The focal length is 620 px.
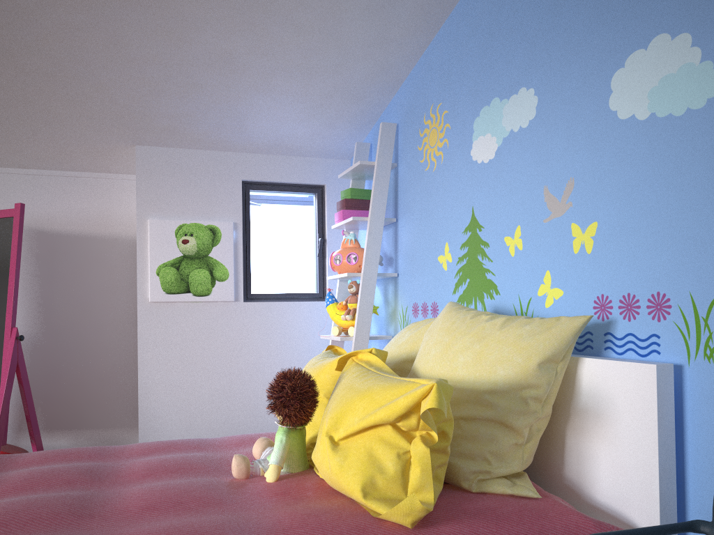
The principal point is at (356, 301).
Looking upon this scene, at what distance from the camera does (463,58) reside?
7.89ft

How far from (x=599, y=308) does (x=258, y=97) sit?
1.96 metres

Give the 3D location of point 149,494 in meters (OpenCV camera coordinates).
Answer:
(-0.54, 0.50, 1.60)

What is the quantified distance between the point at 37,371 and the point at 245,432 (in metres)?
1.20

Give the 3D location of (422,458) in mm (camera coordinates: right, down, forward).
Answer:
(154, 372, 1460)

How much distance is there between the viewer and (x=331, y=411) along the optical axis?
5.43 ft

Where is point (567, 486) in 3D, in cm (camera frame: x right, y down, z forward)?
(58, 51, 172)

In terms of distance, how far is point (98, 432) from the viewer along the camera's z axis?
354cm

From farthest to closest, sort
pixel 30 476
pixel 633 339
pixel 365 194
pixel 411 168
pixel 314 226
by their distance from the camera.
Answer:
pixel 314 226 → pixel 365 194 → pixel 411 168 → pixel 30 476 → pixel 633 339

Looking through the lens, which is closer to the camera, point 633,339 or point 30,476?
point 633,339

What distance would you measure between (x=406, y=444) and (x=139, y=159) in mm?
2472

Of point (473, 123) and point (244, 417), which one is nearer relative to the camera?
point (473, 123)

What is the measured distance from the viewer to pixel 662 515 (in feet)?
4.64

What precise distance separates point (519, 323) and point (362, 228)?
1.65 meters

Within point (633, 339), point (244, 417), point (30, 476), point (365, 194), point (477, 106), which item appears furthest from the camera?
point (244, 417)

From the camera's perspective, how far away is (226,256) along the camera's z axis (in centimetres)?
342

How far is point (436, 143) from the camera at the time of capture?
8.63 feet

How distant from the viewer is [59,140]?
3169 mm

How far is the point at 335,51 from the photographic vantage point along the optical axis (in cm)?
267

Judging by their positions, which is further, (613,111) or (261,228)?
(261,228)

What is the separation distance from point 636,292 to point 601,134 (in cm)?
45

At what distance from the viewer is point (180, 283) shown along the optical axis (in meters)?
3.33

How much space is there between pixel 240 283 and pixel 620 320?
228 cm
